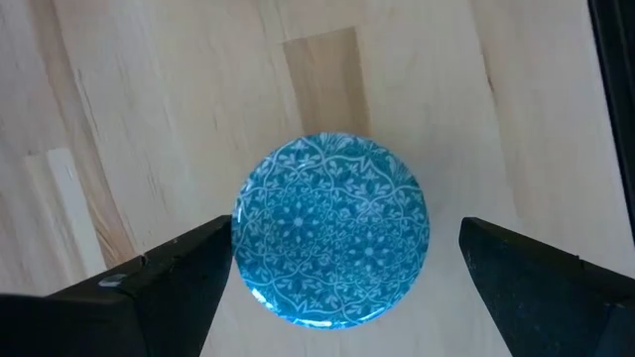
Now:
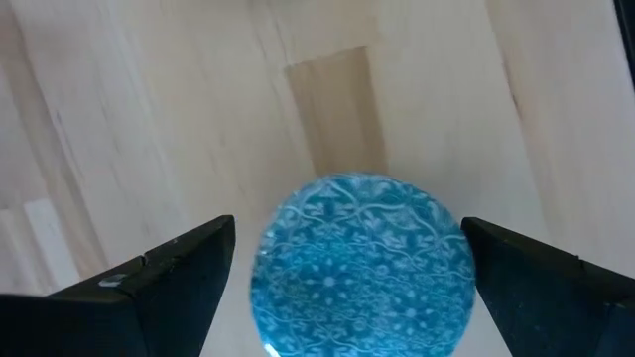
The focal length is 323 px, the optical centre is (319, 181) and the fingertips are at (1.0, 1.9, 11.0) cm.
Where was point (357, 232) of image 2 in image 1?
[323, 179]
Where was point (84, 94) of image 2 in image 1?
[104, 56]
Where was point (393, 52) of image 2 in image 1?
[380, 33]
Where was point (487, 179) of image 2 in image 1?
[460, 153]
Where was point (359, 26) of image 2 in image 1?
[351, 9]
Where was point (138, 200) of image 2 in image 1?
[145, 152]
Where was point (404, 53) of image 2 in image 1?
[390, 34]
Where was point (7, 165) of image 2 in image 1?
[34, 115]
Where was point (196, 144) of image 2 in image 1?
[199, 105]
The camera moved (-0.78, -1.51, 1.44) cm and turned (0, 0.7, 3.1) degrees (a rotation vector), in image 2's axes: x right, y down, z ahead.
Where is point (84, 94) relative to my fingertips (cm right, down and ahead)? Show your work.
In image 1: (104, 56)
Lens distortion: small
With the camera's turn undone = (104, 56) rotated by (0, -0.7, -3.1) degrees = (92, 67)
Disparity in y = 67 - 94 = -27 px
Pixels from centre = 67 - 181 = -114 px
Depth = (focal length * move down - pixels from centre * move ahead) / disparity = (323 * (-1.51) - (-114) * 1.44) / (-27) = (-487.73 - (-164.16)) / (-27) = -323.57 / (-27) = 12.0 cm
Right of the camera ≈ -8.9 cm
Down from the camera ≈ -3.3 cm
From the fingertips = (right, down, depth) - fingertips = (-8.9, -3.3, 12.0) - (1.0, 1.9, 11.0) = (-9.9, -5.2, 1.0) cm
If I closed now, would that point be between the fingertips? no
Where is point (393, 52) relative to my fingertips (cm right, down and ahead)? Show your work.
In image 1: (380, 33)
Lens distortion: small
With the camera's turn undone = (380, 33) rotated by (0, -0.7, -3.1) degrees = (368, 30)
Disparity in x = 368 - 393 = -25 px
Pixels from centre = 368 - 319 = 49 px
Depth = (focal length * move right - pixels from centre * move ahead) / disparity = (323 * (-0.78) - 49 * 1.44) / (-25) = (-251.94 - 70.56) / (-25) = -322.5 / (-25) = 12.9 cm
Right of the camera = (x - centre x) * depth / focal length = (393 - 319) * 12.9 / 323 = 3.0 cm
Down from the camera = (y - centre y) * depth / focal length = (52 - 181) * 12.9 / 323 = -5.2 cm
From the fingertips = (right, down, depth) - fingertips = (3.0, -5.2, 12.9) - (1.0, 1.9, 11.0) = (2.0, -7.1, 1.9) cm
If I closed now, would that point be between the fingertips? no
